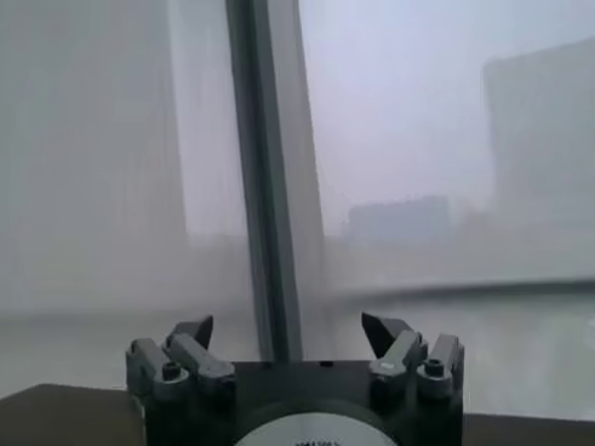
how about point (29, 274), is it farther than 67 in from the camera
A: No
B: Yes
A
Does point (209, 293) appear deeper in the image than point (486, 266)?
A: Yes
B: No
A
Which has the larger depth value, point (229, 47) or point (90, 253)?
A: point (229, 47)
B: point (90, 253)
B
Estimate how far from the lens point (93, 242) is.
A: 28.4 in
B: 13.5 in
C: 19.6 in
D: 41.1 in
D
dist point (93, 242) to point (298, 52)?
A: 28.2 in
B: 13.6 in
A
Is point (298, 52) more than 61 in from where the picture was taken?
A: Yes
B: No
B
